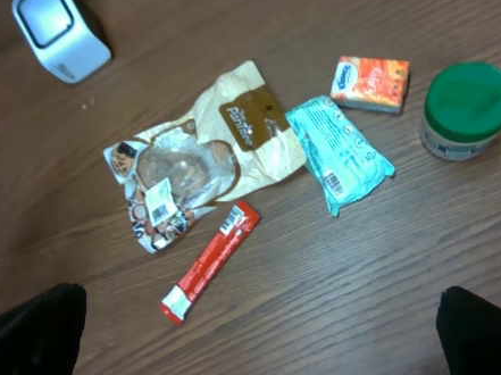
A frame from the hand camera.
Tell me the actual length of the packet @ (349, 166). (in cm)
11.8
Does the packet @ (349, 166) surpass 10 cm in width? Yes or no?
No
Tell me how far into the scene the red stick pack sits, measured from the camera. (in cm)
41.9
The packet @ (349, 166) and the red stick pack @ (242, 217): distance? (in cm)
13.2
